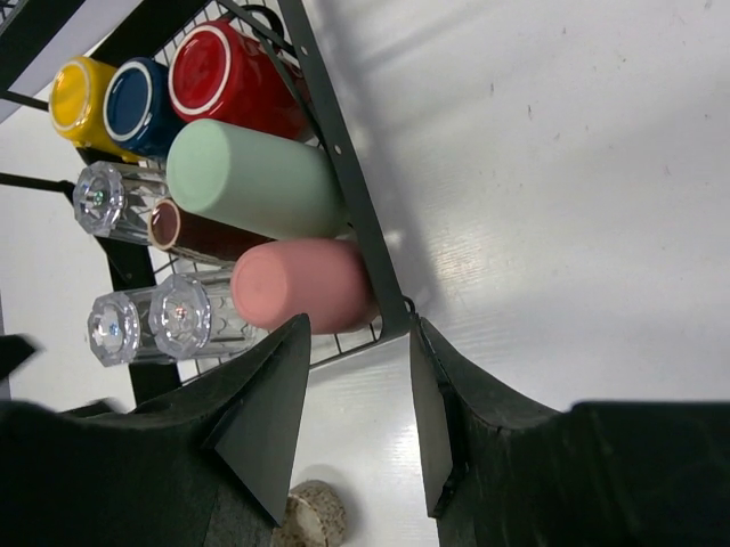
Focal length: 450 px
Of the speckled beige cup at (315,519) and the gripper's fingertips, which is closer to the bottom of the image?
The speckled beige cup at (315,519) is closer to the bottom edge than the gripper's fingertips.
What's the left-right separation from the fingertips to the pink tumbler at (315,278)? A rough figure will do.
It comes to 3 centimeters left.
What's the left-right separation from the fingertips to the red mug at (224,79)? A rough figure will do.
It comes to 11 centimeters left.
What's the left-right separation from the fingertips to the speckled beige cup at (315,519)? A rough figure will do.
It comes to 5 centimeters left.
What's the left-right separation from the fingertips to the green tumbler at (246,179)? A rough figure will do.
It comes to 8 centimeters left.
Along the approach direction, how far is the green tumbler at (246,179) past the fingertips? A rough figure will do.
The green tumbler at (246,179): 14 centimeters.
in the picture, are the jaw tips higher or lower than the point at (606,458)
The jaw tips are higher in the picture.
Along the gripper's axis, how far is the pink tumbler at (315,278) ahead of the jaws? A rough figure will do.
10 centimeters along the approach axis.
